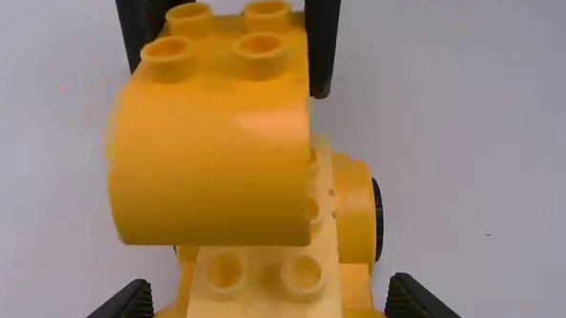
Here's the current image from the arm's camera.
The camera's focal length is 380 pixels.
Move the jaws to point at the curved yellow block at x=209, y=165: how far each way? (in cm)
Left: 0.9 centimeters, up: 4.8 centimeters.
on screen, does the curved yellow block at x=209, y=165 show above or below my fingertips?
Above.
